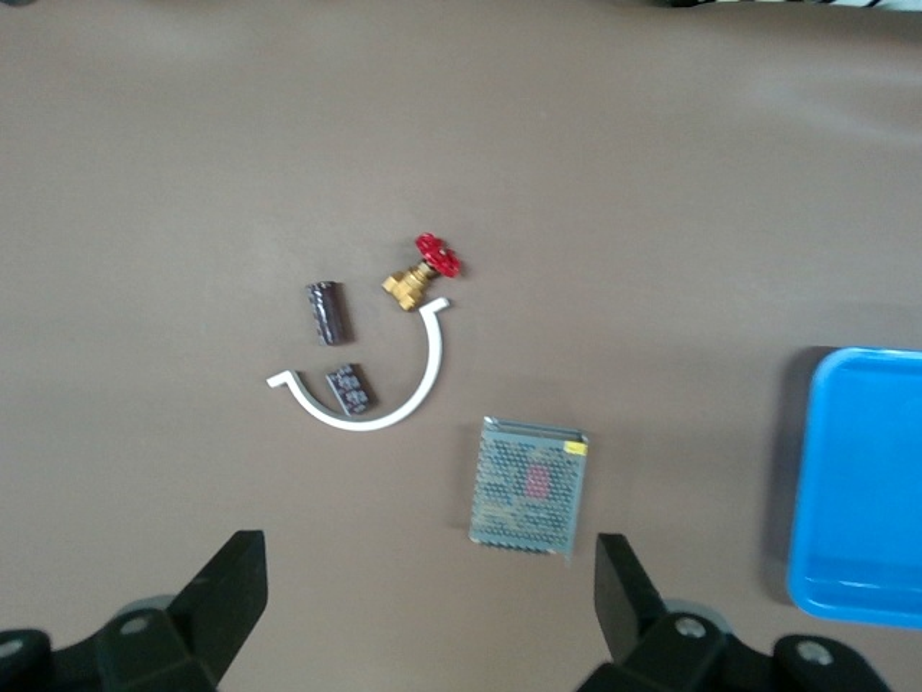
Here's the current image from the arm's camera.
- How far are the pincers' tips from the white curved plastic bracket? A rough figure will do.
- 45 centimetres
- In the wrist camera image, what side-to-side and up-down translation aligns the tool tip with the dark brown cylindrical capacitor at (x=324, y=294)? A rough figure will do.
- 13 centimetres to the left, 8 centimetres up
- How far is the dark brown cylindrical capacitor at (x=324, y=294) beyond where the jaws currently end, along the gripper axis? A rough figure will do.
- 40 centimetres
